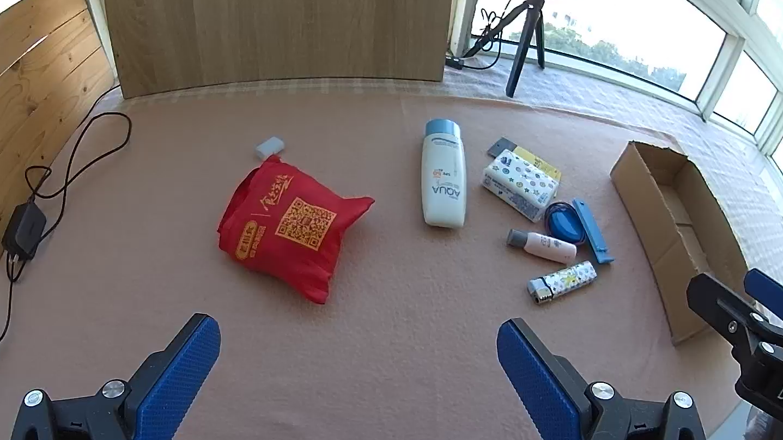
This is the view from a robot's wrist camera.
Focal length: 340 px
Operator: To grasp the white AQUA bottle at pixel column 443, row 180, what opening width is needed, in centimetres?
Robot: Probably around 4.6 cm.
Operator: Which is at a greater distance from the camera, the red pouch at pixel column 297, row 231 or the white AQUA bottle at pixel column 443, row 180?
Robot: That's the white AQUA bottle.
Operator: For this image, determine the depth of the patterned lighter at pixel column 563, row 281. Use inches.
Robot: Somewhere near 10.3 in.
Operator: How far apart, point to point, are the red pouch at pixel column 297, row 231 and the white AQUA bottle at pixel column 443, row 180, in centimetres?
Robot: Close to 14.9 cm.
